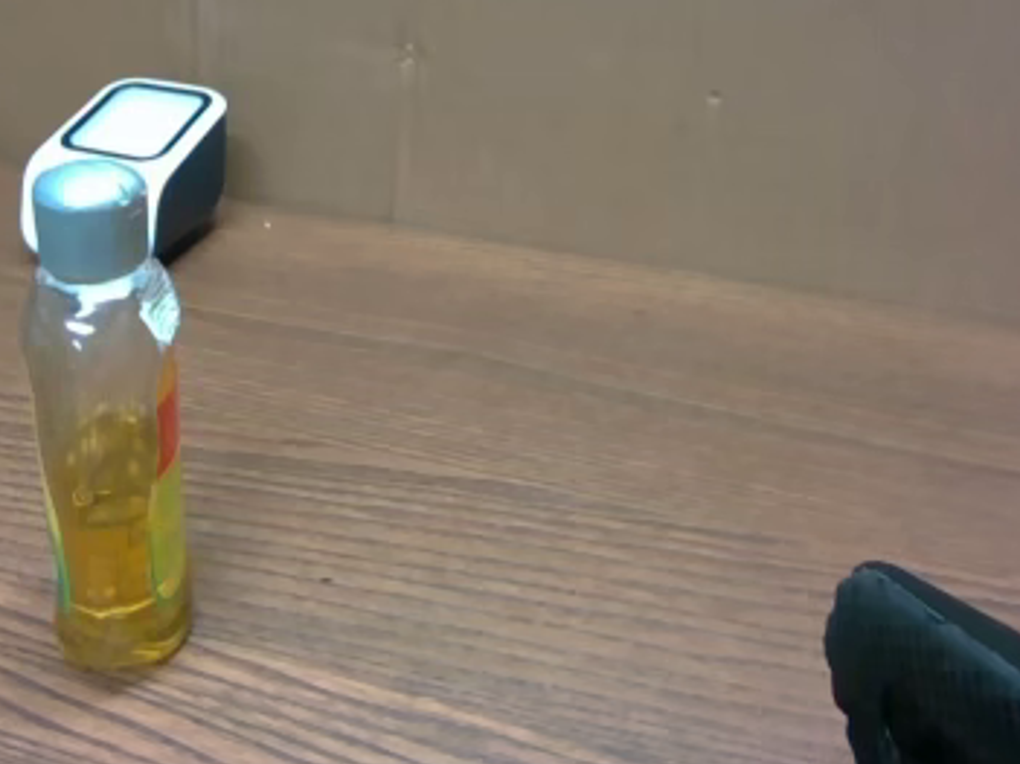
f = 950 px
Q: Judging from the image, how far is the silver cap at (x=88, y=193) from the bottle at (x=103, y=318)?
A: About 3.6 cm, straight-line.
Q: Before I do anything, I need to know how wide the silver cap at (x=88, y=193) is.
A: Around 2.9 cm across.
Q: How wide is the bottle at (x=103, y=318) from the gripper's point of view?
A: Maybe 4.0 cm.
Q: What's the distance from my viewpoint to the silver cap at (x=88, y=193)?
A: I'd estimate 25.4 cm.
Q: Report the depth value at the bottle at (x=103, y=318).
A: 26.3 cm, roughly.
